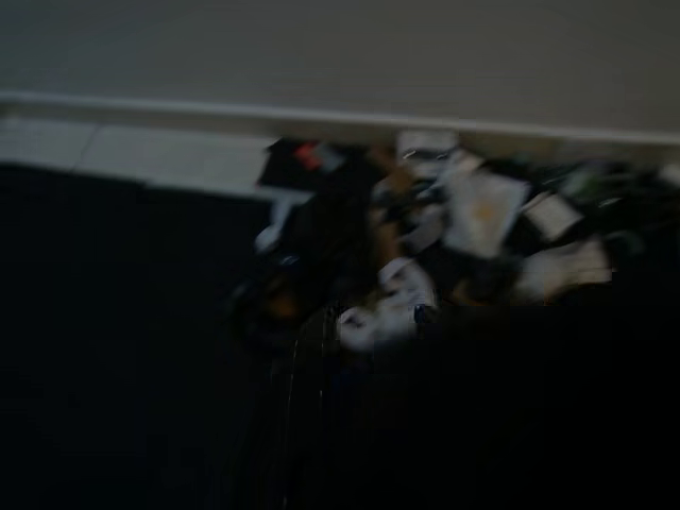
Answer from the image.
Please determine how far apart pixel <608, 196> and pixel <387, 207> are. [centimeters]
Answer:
~38.4 cm
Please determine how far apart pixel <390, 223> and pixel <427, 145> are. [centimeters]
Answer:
~16.5 cm
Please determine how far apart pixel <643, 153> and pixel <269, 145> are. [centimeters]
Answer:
~70.9 cm
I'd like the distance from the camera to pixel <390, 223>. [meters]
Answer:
About 0.822 m from the camera.
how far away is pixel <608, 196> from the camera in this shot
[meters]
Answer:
The depth is 0.748 m.
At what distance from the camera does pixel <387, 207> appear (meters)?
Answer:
Roughly 0.830 m from the viewpoint.
